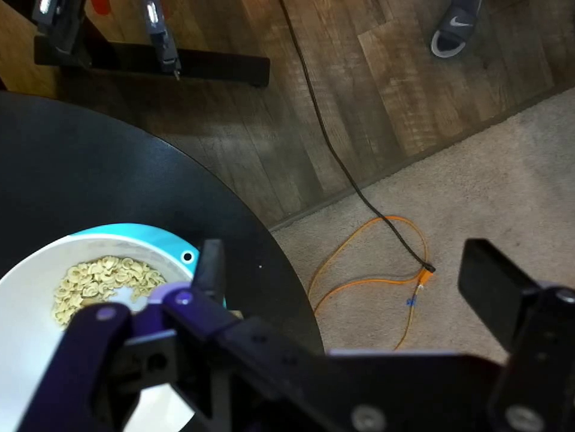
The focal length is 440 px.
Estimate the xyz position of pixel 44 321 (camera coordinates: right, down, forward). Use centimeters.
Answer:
(-34.4, 14.9, 60.4)

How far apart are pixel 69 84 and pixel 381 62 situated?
1004mm

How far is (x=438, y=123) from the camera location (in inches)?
60.19

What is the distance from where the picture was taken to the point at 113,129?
635mm

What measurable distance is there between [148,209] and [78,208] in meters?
0.102

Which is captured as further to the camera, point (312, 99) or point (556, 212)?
point (556, 212)

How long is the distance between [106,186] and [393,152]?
108.6cm

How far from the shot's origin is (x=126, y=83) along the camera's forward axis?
1.354 m

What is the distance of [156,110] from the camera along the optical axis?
1.379m

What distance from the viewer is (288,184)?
1473 mm

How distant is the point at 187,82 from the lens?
137.9cm

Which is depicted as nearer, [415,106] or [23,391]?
[23,391]

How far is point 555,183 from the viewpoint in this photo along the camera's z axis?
1594 mm

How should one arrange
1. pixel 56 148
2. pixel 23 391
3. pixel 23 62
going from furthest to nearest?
pixel 23 62
pixel 56 148
pixel 23 391

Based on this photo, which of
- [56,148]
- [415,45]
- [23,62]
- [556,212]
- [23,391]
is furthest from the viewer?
[556,212]

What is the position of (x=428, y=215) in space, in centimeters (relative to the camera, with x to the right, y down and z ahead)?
(48.3, -0.1, 154.3)

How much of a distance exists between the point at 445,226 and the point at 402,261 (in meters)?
0.189

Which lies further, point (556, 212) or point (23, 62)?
point (556, 212)

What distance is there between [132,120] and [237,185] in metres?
0.391

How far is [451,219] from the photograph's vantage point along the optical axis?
155.7cm

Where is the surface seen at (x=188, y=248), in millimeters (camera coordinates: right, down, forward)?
(-122, 40, 532)

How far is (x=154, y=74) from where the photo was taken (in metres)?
1.291

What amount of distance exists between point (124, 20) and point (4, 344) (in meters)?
1.108
